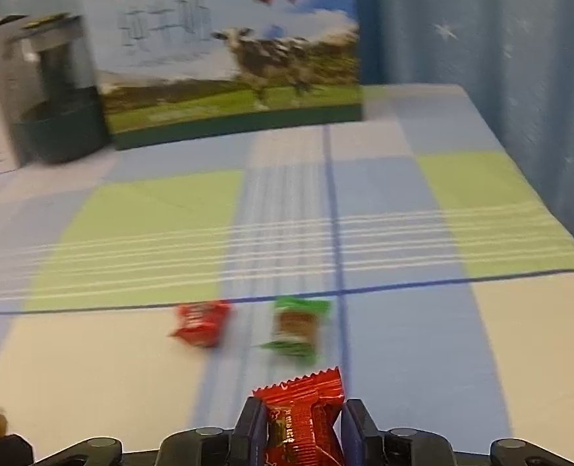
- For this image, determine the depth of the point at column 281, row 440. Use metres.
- 0.127 metres.
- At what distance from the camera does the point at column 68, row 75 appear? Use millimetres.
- Roughly 508 millimetres from the viewpoint.
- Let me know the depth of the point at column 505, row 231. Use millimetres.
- The point at column 505, row 231 sits about 308 millimetres away.
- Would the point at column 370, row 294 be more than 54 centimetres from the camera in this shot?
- nope
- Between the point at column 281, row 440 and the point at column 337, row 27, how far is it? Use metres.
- About 0.416 metres, straight-line.
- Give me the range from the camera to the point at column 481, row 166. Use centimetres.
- That's 38.9 centimetres.
